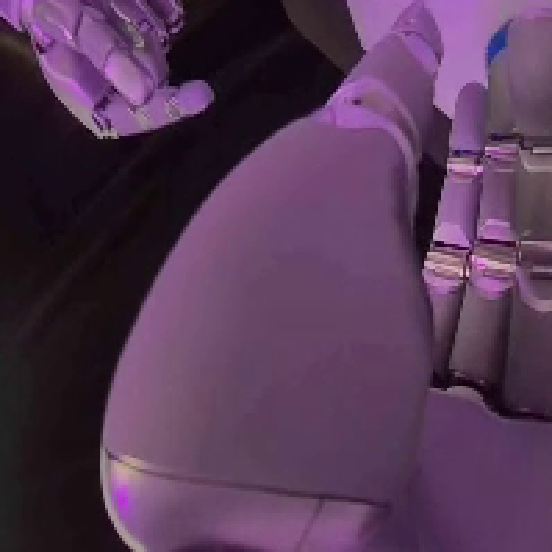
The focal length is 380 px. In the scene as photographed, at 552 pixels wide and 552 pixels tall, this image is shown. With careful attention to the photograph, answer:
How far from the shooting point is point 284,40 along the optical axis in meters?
1.012

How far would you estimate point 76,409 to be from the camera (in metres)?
0.924

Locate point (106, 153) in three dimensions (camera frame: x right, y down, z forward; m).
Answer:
(-0.605, -0.308, 1.238)

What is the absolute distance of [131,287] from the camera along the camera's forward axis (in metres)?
0.971

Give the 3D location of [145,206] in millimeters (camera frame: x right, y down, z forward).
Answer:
(-387, -148, 1081)

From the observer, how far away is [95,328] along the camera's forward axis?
99.7cm

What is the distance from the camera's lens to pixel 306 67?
0.924 meters

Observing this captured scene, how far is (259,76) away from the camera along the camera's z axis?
1.021 metres

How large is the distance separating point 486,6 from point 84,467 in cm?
100.8

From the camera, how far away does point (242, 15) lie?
0.946 m

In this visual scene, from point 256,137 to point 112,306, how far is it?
0.529 m

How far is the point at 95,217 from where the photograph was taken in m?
1.244

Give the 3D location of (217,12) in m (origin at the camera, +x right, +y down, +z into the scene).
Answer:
(-0.185, -0.561, 0.916)

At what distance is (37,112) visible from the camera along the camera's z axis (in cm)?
86.2

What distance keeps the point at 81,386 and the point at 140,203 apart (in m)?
0.447
